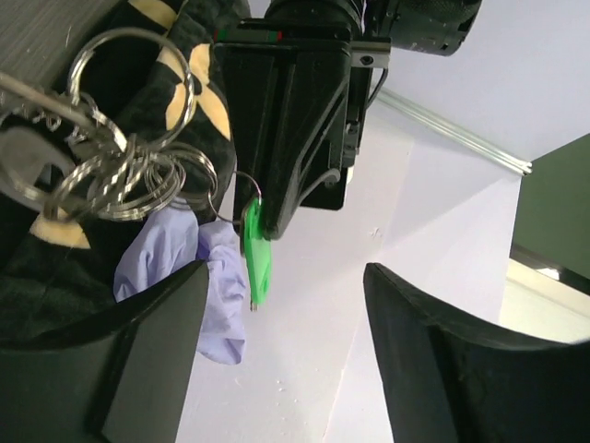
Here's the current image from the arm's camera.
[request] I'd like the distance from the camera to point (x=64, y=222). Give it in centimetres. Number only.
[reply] 35.0
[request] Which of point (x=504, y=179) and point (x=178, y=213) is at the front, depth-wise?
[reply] point (x=178, y=213)
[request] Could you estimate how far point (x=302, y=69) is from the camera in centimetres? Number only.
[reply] 14.5
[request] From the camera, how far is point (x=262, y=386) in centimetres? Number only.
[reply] 70.2
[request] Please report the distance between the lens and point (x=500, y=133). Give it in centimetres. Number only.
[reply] 90.7
